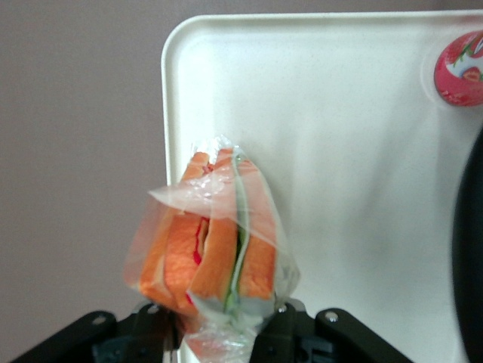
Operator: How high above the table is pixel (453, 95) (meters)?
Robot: 0.016 m
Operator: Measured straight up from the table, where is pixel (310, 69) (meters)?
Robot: 0.000 m
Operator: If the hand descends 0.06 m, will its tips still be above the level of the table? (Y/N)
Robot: Y
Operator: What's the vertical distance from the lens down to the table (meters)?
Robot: 0.240 m
